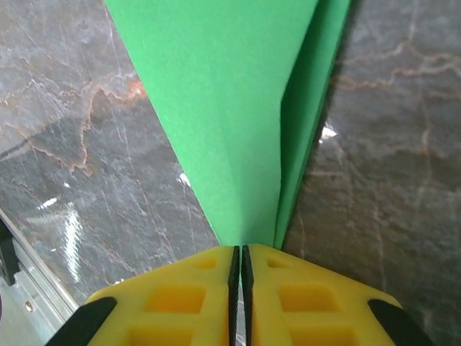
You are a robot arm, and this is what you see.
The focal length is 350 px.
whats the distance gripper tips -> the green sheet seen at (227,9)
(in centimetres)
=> Around 6.4 cm to the green sheet.
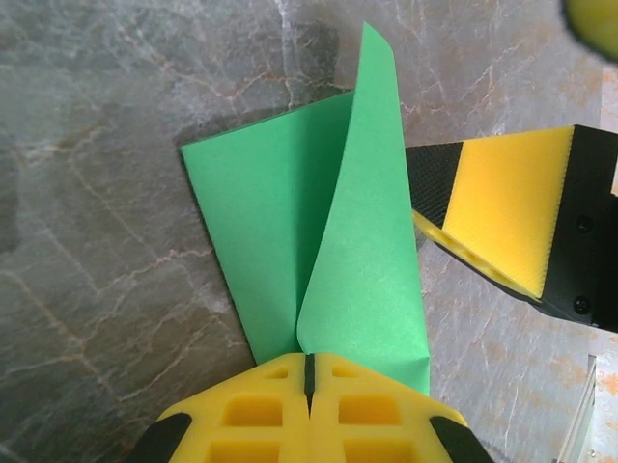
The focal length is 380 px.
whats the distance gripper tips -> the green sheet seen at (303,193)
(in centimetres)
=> Around 4.4 cm to the green sheet.
